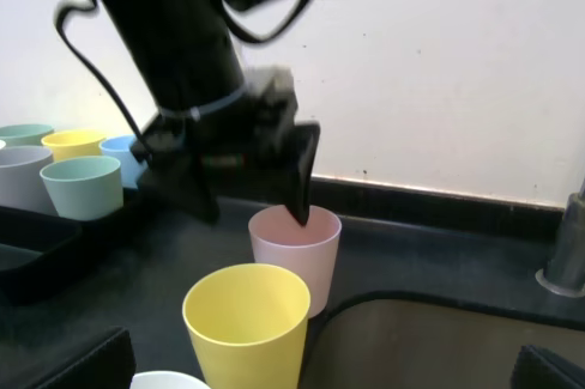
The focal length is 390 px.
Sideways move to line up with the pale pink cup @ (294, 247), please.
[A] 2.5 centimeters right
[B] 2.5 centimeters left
B
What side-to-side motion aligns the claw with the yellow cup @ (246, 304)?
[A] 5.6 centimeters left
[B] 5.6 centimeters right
A
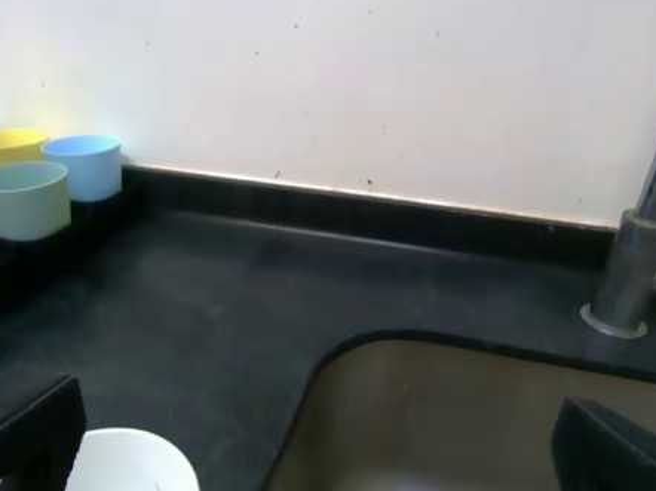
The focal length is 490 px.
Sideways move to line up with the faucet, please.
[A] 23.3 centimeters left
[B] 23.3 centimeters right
B
